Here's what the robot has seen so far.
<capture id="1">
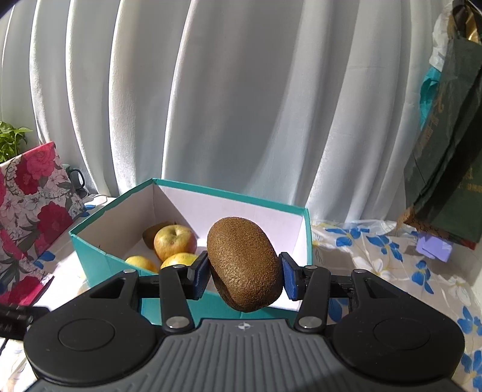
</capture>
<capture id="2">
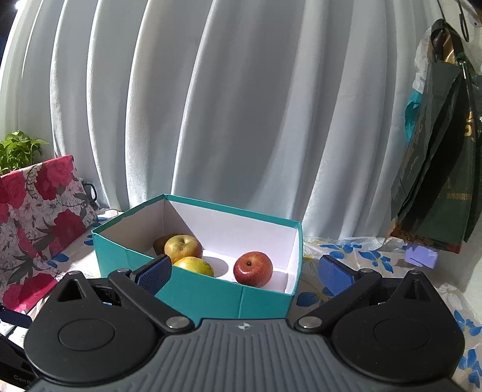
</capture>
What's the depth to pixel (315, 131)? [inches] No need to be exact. approx. 19 in
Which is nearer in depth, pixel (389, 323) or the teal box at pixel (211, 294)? pixel (389, 323)
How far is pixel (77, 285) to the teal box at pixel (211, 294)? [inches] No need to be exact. approx. 7 in
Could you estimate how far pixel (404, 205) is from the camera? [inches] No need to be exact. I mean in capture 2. approx. 13 in
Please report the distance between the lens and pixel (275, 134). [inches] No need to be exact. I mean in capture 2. approx. 20 in
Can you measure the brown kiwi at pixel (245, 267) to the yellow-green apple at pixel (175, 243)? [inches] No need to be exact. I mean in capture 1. approx. 9 in
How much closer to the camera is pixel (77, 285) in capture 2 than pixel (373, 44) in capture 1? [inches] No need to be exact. 10 in
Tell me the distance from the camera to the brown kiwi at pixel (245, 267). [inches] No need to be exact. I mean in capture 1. approx. 4 in
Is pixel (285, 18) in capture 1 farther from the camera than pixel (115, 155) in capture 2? no
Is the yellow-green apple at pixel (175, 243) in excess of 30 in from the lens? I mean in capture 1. no
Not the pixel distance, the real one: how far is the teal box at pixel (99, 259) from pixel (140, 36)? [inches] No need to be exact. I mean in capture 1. approx. 17 in
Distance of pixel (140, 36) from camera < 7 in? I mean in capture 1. no
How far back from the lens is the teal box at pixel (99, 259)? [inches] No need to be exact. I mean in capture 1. approx. 8 in
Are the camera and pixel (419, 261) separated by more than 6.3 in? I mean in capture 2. yes
